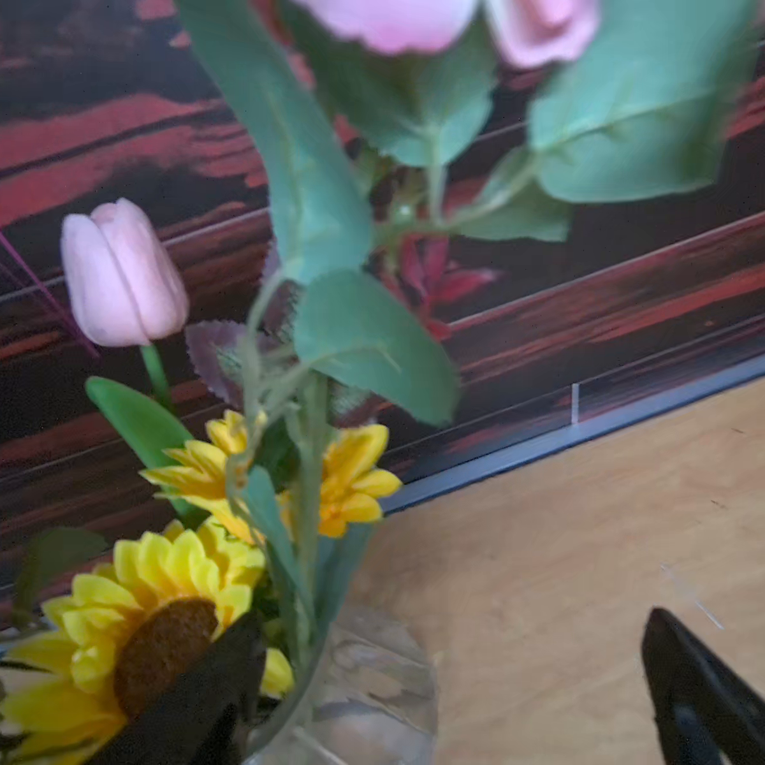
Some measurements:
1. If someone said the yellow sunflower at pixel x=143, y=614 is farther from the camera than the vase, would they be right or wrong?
wrong
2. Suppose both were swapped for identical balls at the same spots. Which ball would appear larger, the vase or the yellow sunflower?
the yellow sunflower
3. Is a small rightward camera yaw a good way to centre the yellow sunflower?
no
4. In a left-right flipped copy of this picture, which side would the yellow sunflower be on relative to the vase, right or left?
right
